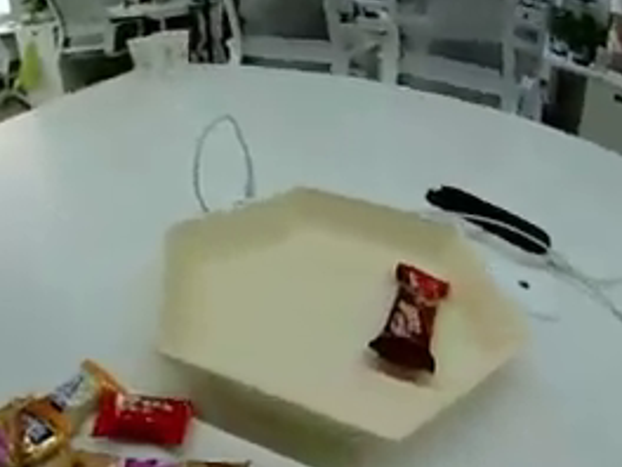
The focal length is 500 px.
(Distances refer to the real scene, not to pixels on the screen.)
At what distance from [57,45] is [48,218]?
3.477m

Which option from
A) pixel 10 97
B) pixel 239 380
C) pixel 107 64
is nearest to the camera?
pixel 239 380

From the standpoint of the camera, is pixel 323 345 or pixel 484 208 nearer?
pixel 323 345

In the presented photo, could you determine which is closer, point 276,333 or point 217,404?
point 217,404

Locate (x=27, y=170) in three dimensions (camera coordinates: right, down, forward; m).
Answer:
(-0.301, -0.081, 0.481)

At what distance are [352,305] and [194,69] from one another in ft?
2.561

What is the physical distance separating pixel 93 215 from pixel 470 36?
61.22 inches

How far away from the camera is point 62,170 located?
472 mm

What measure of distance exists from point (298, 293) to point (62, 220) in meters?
0.215

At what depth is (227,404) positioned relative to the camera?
8.90 inches

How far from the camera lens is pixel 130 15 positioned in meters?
3.161

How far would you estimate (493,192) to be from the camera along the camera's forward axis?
0.495 metres

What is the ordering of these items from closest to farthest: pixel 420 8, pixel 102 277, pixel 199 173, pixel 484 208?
pixel 102 277, pixel 484 208, pixel 199 173, pixel 420 8

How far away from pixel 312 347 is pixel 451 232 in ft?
0.462

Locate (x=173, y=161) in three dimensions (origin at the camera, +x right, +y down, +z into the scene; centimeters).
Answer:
(-13.7, -7.6, 49.7)

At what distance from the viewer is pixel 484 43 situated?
1.564 meters

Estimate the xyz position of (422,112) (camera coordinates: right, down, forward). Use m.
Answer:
(0.179, -0.189, 0.744)

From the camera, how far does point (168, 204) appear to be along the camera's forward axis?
408 mm

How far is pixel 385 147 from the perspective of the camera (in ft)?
1.871

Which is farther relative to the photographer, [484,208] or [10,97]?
[10,97]

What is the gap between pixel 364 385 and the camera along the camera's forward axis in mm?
241

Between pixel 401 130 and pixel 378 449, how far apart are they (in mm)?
489

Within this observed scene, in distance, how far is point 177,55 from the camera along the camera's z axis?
36.14 inches
